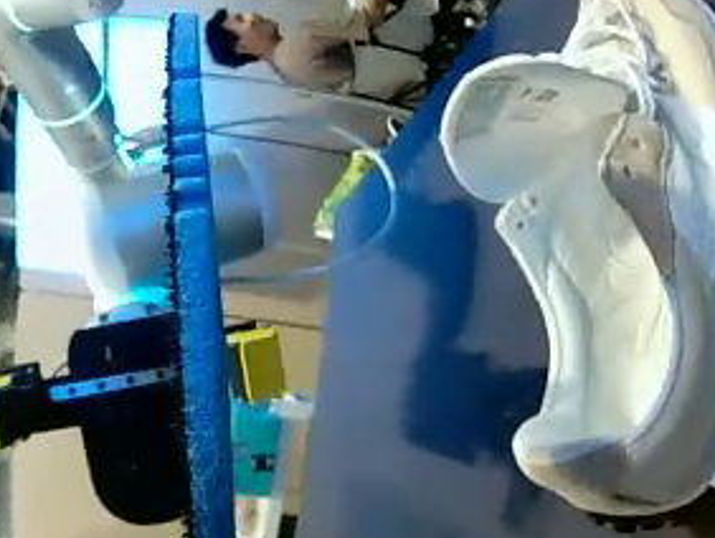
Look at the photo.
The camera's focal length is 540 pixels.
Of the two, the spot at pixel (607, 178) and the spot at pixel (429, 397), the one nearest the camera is the spot at pixel (607, 178).
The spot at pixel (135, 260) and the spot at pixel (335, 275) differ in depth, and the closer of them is the spot at pixel (135, 260).
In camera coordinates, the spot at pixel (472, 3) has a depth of 203.2cm.
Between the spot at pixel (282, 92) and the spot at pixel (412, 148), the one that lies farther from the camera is the spot at pixel (282, 92).
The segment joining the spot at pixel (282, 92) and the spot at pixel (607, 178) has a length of 202.3cm.
